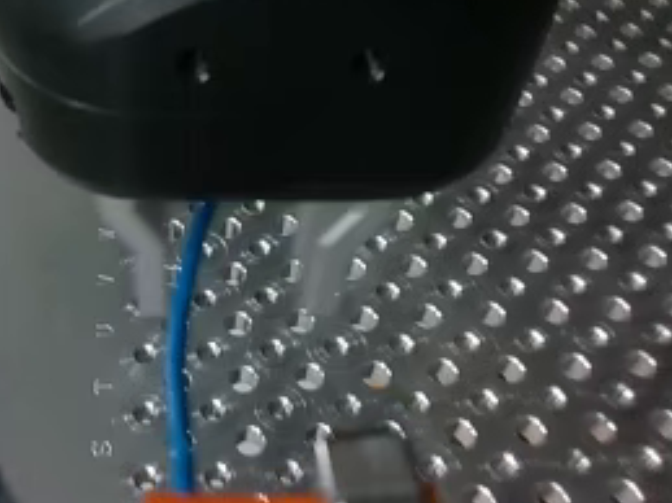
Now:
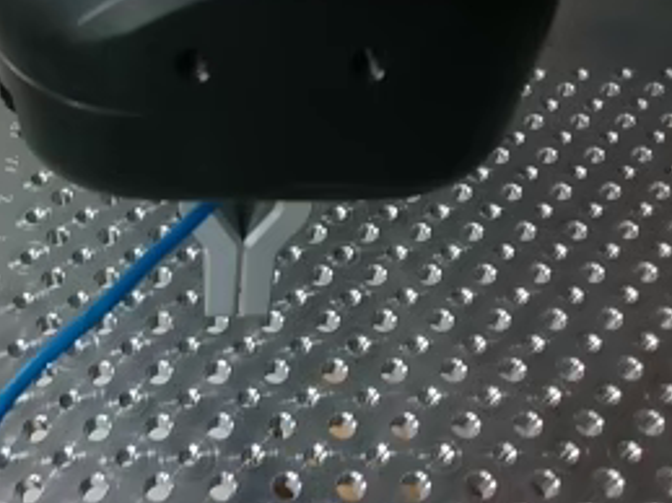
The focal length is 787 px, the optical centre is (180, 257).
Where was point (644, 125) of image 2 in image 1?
out of view
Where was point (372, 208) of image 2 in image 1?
hidden
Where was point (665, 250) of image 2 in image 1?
out of view
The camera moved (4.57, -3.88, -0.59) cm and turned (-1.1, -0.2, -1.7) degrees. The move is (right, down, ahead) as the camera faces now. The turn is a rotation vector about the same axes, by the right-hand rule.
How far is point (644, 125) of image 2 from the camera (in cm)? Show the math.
Same point in image 1: out of view, so can't triangulate
Estimated depth ≈ 33.9 cm
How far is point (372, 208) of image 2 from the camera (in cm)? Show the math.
Same point in image 1: hidden, so can't triangulate
Estimated depth ≈ 31.2 cm
